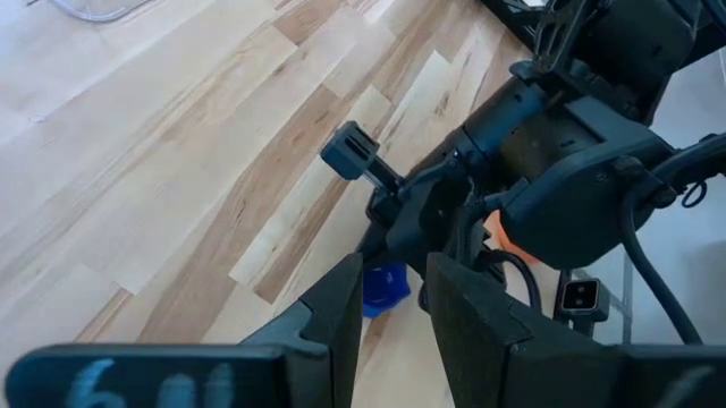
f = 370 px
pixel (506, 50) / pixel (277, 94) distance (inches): 18
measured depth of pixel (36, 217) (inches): 10
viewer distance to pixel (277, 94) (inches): 15
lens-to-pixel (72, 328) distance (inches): 10
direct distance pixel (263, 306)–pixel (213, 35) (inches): 11
